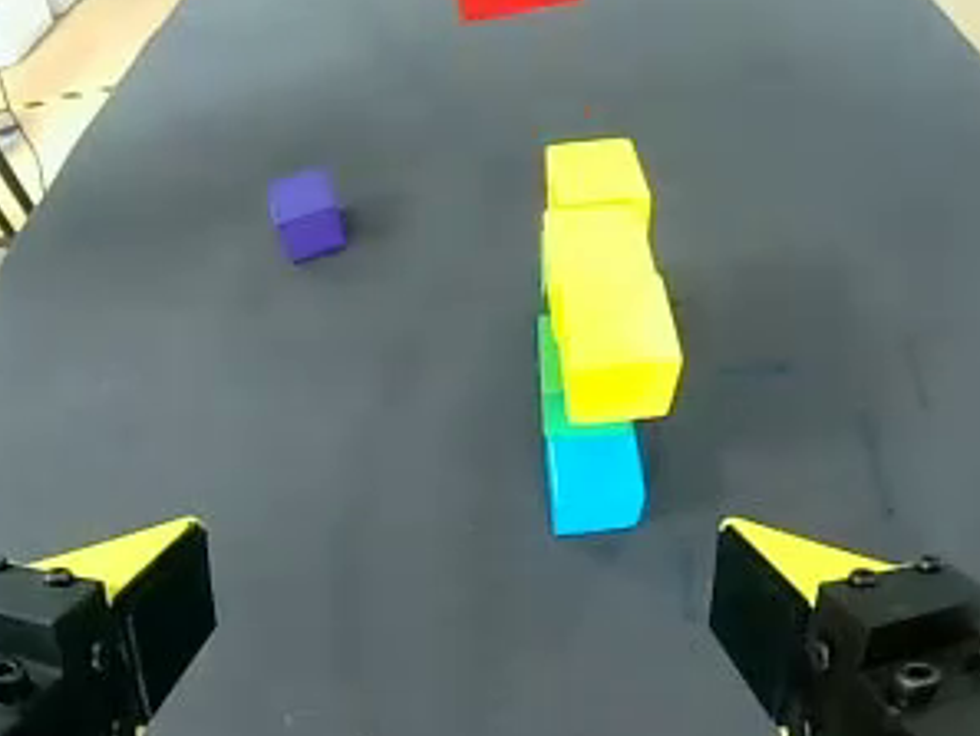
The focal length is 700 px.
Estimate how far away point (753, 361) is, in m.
0.276
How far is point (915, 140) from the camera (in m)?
0.359
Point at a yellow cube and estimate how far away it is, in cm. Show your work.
Position in the image: (585, 169)
Endpoints: (549, 183), (645, 183)
Size in the image = 645 - 549 = 96 px
Real size ≈ 3.1 cm
Depth = focal length · real size / size in the image = 700 · 3.1 / 96 = 22.6 cm
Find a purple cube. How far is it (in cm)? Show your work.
Position in the image: (301, 202)
Endpoints: (295, 177), (321, 256)
Size in the image = √((321 - 295)² + (256 - 177)²) = 83 px
Real size ≈ 4.0 cm
Depth = focal length · real size / size in the image = 700 · 4.0 / 83 = 33.7 cm
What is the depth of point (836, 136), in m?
0.364
